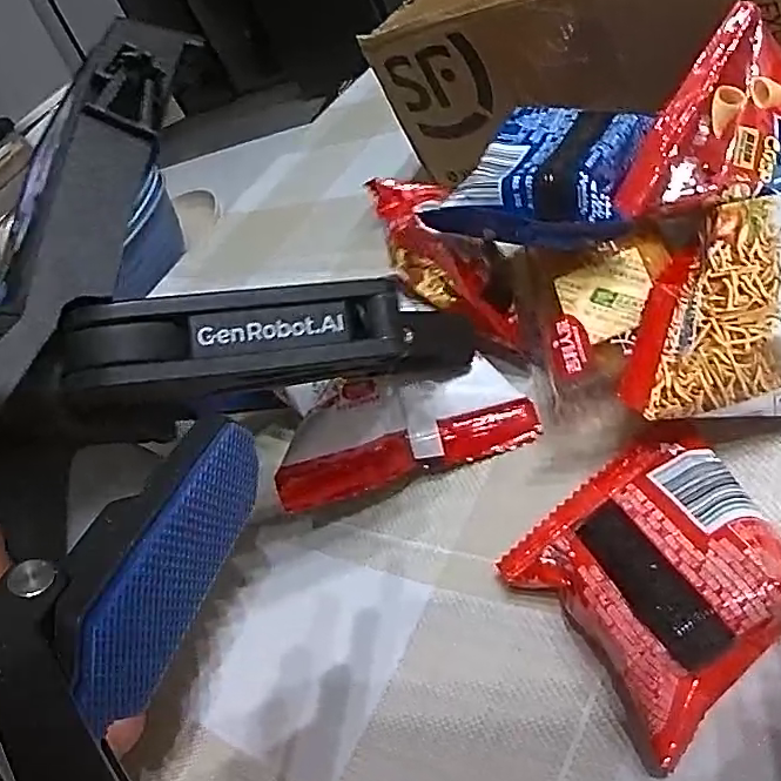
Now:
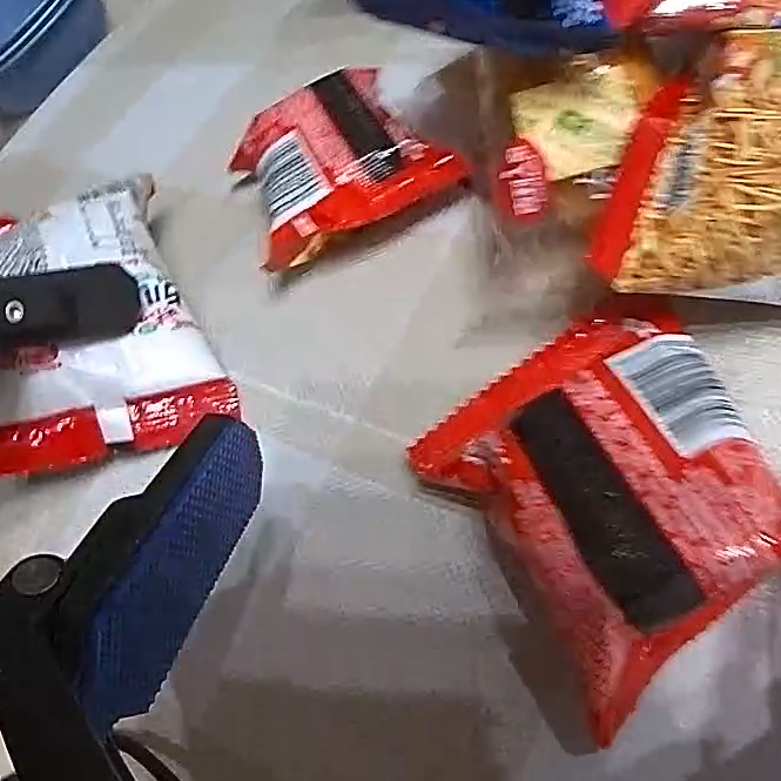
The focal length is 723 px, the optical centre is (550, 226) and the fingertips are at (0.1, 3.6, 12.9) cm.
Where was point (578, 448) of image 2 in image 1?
[627, 537]
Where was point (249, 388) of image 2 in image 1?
[365, 537]
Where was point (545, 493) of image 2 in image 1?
[603, 573]
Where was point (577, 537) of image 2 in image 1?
[630, 601]
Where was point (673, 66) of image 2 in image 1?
[681, 240]
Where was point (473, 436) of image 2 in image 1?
[547, 544]
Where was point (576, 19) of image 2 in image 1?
[596, 216]
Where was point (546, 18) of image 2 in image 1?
[573, 218]
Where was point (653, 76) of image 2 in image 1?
[663, 252]
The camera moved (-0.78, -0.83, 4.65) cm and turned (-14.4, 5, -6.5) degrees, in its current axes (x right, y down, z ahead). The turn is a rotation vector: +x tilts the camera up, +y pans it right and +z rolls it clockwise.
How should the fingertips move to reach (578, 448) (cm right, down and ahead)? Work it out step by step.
Match in image 1: (627, 537)
Lens distortion: too large to triangulate
Depth by eye ≈ 12.9 cm
Right of the camera = (x - centre x) · depth / focal length = (578 - 550) · 12.9 / 723 = 0.5 cm
Down from the camera = (y - centre y) · depth / focal length = (448 - 226) · 12.9 / 723 = 4.0 cm
Offset = (right, down, depth) - fingertips = (0.5, 4.0, 12.9) - (0.1, 3.6, 12.9) = (0.4, 0.4, 0.0) cm
If I closed now, would that point be between the fingertips? yes
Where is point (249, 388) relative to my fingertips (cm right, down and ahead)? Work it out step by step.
Match in image 1: (365, 537)
Lens distortion: too large to triangulate
Depth by eye ≈ 18.8 cm
Right of the camera ≈ -8.5 cm
Down from the camera ≈ 4.6 cm
Offset = (right, down, depth) - fingertips = (-8.5, 4.6, 18.8) - (0.1, 3.6, 12.9) = (-8.6, 1.0, 5.9) cm
If I closed now, would that point be between the fingertips? no
